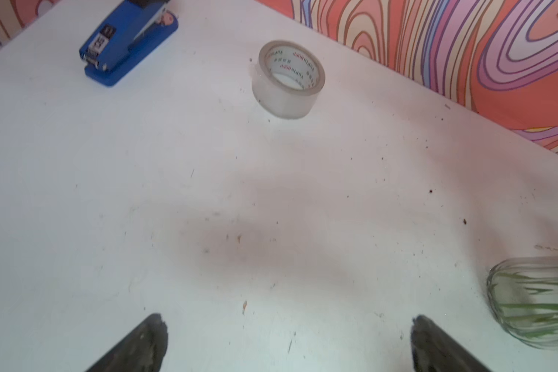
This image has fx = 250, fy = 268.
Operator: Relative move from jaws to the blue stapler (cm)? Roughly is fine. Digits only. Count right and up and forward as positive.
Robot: [-18, +11, +27]
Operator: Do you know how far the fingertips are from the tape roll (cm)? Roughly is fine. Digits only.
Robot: 28
